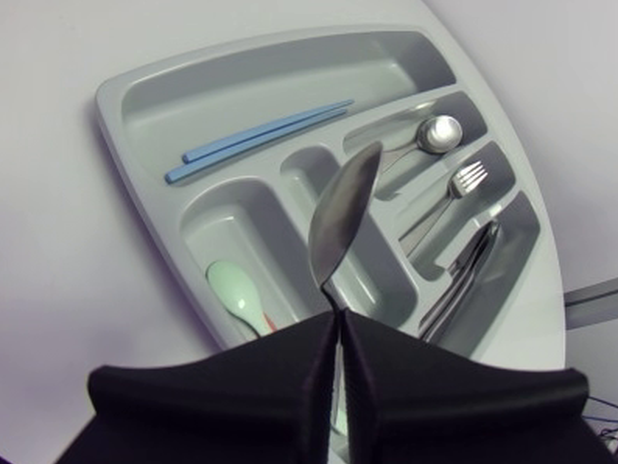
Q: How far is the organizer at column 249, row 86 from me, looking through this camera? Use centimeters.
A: Close to 25.7 cm.
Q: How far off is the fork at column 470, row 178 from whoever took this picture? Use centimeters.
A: Close to 36.4 cm.
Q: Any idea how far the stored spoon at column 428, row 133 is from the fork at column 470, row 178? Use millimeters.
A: Estimated: 73 mm.
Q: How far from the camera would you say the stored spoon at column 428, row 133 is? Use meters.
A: It's 0.349 m away.
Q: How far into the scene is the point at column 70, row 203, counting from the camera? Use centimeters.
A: It's roughly 17.0 cm from the lens.
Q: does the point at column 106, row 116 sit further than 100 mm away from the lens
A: yes
